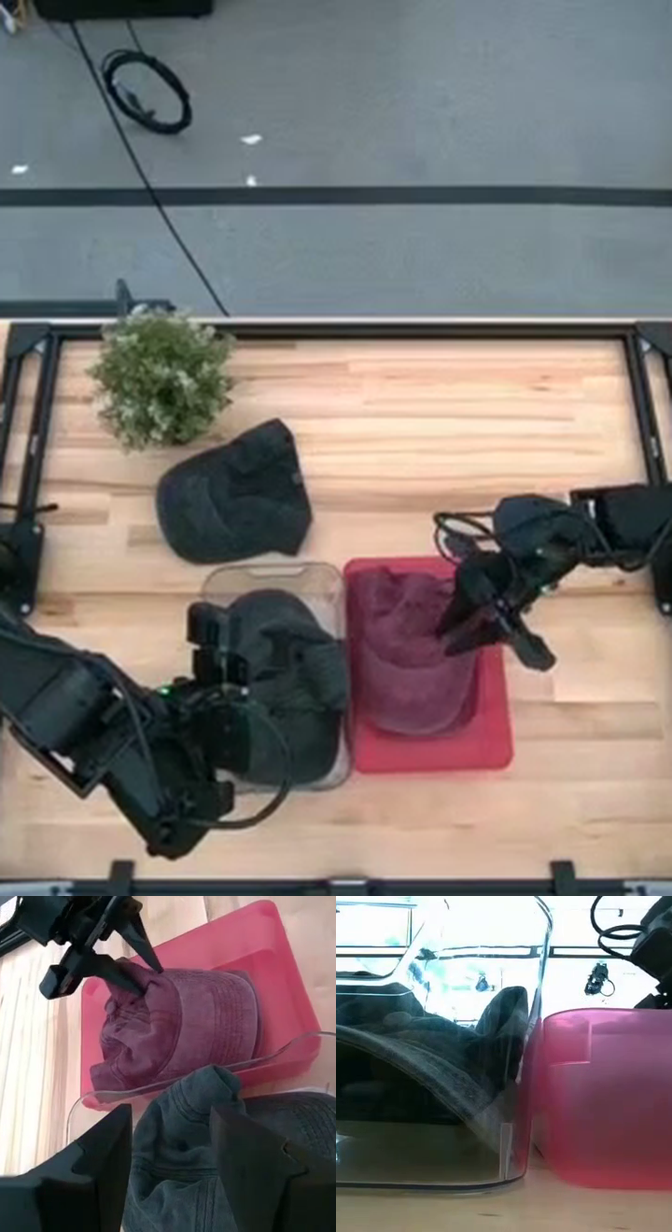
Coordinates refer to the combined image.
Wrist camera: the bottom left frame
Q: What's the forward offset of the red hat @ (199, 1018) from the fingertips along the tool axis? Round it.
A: In the gripper's forward direction, the gap from the tips to the red hat @ (199, 1018) measures 0.21m.
